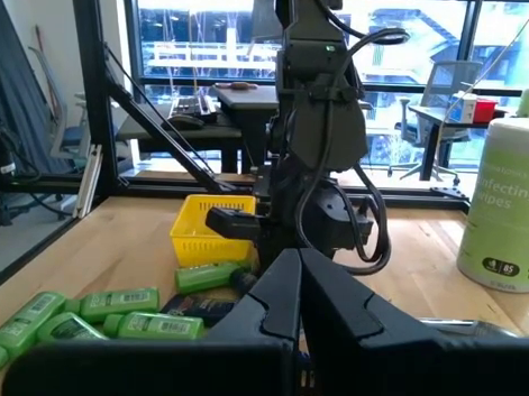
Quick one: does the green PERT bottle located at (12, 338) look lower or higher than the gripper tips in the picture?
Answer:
lower
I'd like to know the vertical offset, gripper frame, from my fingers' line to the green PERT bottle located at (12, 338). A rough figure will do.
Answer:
down by 186mm
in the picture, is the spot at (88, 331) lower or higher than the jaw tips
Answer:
lower
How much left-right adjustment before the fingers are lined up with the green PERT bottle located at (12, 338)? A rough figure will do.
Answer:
left by 252mm
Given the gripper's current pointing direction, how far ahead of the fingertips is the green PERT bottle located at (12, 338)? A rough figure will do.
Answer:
174mm
